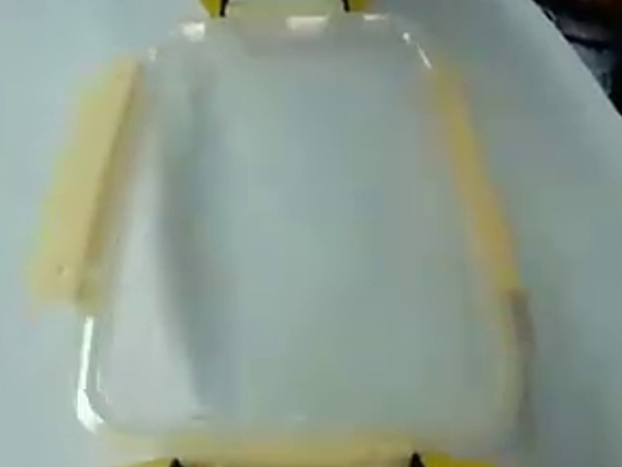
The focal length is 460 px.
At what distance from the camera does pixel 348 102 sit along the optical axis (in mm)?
231

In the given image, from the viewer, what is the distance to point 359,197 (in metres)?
0.204

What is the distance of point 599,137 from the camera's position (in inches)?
9.12

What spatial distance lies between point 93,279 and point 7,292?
0.217ft

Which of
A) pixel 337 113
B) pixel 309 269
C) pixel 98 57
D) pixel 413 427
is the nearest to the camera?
pixel 413 427

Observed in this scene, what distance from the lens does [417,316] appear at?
7.34 inches

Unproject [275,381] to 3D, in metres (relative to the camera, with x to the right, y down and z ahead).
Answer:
(-0.014, 0.059, 0.175)

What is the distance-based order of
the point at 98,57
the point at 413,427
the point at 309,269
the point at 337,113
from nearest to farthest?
the point at 413,427 < the point at 309,269 < the point at 337,113 < the point at 98,57

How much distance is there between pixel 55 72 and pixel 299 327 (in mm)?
258

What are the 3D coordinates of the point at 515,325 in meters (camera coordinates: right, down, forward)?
(0.092, 0.041, 0.188)

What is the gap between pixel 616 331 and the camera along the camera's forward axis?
19.2 cm

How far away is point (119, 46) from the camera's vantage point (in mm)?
281

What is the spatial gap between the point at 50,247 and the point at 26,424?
100 millimetres

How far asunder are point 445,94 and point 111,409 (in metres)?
0.232

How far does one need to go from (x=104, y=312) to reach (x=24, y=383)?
68mm

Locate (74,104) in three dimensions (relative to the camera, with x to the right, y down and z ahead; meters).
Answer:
(-0.155, -0.086, 0.264)

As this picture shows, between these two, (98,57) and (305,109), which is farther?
(98,57)

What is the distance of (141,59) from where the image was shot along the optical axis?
27.1 cm

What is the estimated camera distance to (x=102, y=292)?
0.210 metres

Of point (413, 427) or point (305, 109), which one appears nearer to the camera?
point (413, 427)

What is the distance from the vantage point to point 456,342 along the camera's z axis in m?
0.183

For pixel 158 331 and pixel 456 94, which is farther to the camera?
pixel 456 94

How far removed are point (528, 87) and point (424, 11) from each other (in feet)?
0.276
